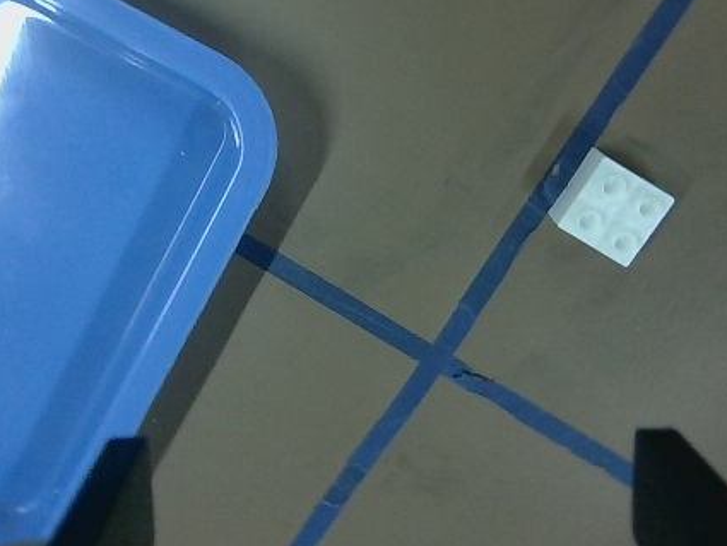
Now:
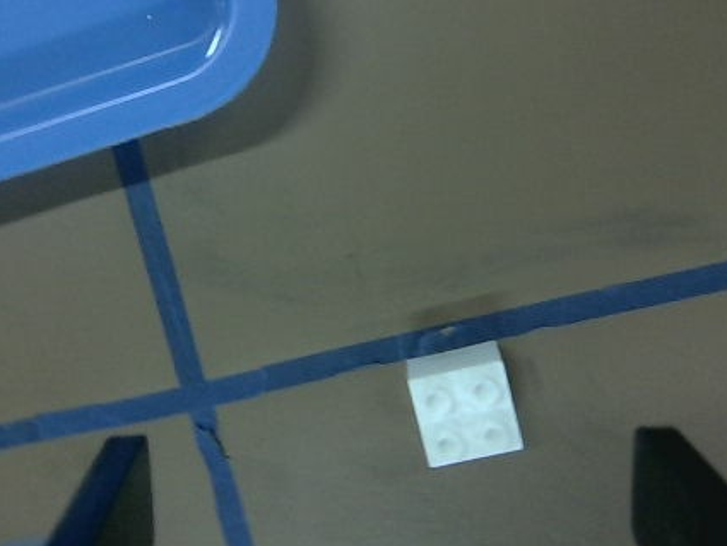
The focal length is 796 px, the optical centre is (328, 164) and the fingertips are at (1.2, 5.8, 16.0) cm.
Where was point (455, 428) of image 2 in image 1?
[618, 228]
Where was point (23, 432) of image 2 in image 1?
[350, 478]
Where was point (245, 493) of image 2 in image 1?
[526, 392]
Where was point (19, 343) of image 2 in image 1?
[294, 424]
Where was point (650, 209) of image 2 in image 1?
out of view
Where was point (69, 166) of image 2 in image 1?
[222, 289]
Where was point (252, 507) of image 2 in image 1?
[540, 397]
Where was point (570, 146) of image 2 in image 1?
out of view
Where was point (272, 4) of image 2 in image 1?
[244, 75]
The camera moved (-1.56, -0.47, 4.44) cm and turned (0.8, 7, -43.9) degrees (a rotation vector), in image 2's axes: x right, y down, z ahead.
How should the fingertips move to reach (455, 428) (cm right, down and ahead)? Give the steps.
In image 1: (618, 228)
Lens distortion: small
With the camera's turn undone = (618, 228) rotated by (-0.8, -7, 43.9) degrees = (397, 380)
Disparity in x = 397 − 455 = -58 px
Pixels from centre = 397 − 328 = 69 px
Depth = (focal length × move right − pixels from centre × move ahead) / disparity = (796 × (-1.56) − 69 × 4.44) / (-58) = (-1241.76 − 306.36) / (-58) = -1548.12 / (-58) = 26.7 cm
Right of the camera = (x − centre x) × depth / focal length = (455 − 328) × 26.7 / 796 = 4.3 cm
Down from the camera = (y − centre y) × depth / focal length = (428 − 164) × 26.7 / 796 = 8.9 cm
From the fingertips = (right, down, depth) − fingertips = (4.3, 8.9, 26.7) − (1.2, 5.8, 16.0) = (3.1, 3.1, 10.7) cm
Would closing now pinch that exact spot? no
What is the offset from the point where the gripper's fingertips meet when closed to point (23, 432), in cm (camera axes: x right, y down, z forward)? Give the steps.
In image 1: (350, 478)
Lens distortion: small
With the camera's turn undone = (350, 478) rotated by (-0.8, -7, 43.9) degrees = (27, 386)
Disparity in y = 386 − 432 = -46 px
Pixels from centre = 386 − 164 = 222 px
Depth = (focal length × move down − pixels from centre × move ahead) / disparity = (796 × (-0.47) − 222 × 4.44) / (-46) = (-374.12 − 985.68) / (-46) = -1359.8 / (-46) = 29.6 cm
Right of the camera = (x − centre x) × depth / focal length = (23 − 328) × 29.6 / 796 = -11.3 cm
Down from the camera = (y − centre y) × depth / focal length = (432 − 164) × 29.6 / 796 = 10.0 cm
From the fingertips = (right, down, depth) − fingertips = (-11.3, 10.0, 29.6) − (1.2, 5.8, 16.0) = (-12.5, 4.2, 13.6) cm
Would closing now pinch that exact spot? no
